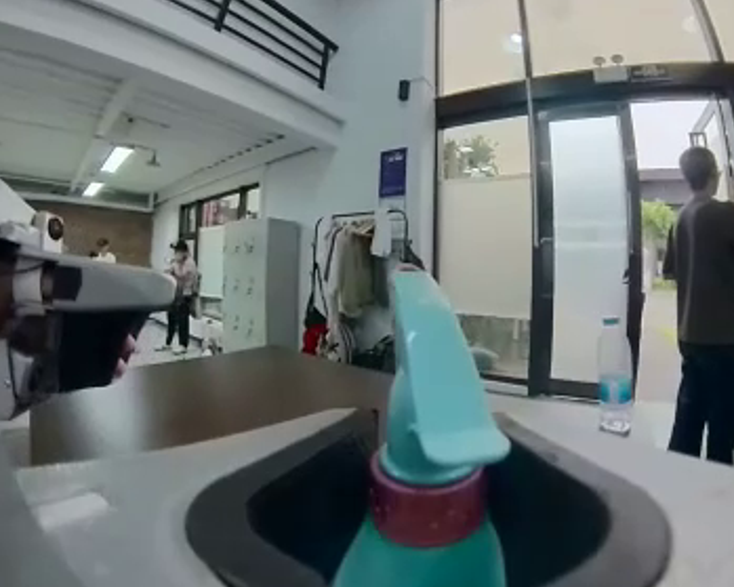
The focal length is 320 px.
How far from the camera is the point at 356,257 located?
2.485m

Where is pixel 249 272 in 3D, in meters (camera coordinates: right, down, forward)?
(-1.248, -0.207, 3.382)

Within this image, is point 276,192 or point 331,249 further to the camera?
point 276,192

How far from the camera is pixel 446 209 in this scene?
274.3 cm

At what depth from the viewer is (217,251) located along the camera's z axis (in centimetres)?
510.9

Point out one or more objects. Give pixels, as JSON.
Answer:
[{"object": "glass doors", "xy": [589, 264]}]

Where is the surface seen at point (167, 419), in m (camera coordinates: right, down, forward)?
(-0.406, 0.256, 0.604)

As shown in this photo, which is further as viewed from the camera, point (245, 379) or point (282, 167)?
point (282, 167)

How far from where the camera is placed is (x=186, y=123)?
10.128ft

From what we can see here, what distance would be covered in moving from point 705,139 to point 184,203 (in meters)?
7.281

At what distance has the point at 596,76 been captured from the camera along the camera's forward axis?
5.700ft

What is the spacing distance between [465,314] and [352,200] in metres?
1.511

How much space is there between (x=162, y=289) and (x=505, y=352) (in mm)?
2712

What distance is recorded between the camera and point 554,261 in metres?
2.203

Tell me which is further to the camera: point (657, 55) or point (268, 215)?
point (268, 215)

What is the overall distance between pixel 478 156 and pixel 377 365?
6.510 ft

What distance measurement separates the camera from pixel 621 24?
158.0 centimetres

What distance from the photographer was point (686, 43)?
1.275 m
